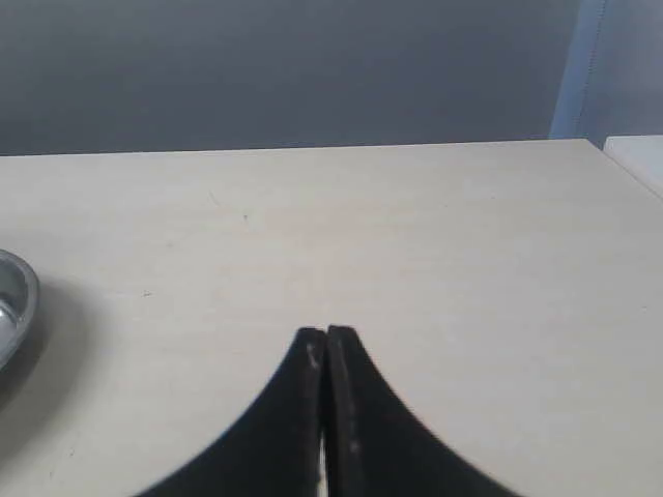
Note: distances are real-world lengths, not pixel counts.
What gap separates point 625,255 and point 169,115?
2.322 ft

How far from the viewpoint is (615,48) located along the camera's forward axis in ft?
2.52

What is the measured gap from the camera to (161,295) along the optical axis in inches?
15.83

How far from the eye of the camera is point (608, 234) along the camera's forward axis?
46.2cm

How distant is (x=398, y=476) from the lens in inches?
2.46

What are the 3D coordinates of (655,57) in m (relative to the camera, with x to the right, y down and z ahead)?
(0.459, -0.241, 0.727)

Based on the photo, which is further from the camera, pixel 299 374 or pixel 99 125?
pixel 99 125

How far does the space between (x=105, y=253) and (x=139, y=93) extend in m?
0.47

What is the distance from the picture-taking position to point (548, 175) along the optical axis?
1.839 ft

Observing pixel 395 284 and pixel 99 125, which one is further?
pixel 99 125

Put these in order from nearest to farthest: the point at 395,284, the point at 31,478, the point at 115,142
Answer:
the point at 31,478
the point at 395,284
the point at 115,142

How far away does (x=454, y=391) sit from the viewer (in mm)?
321

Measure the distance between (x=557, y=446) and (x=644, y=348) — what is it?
11.3cm

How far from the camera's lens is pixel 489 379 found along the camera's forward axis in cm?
32.8

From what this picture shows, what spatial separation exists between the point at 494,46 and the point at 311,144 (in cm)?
33.7

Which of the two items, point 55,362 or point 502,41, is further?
point 502,41

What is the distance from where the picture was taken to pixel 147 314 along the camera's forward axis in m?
0.39

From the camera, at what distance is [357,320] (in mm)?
376

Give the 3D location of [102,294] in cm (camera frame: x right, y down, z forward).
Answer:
(-17.9, 5.2, 40.4)

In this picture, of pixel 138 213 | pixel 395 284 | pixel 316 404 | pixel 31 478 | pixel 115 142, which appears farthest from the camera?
pixel 115 142

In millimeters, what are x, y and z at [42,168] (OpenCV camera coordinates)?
(-335, -70, 601)

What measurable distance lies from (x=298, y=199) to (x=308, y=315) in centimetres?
17.5

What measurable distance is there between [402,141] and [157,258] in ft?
1.86
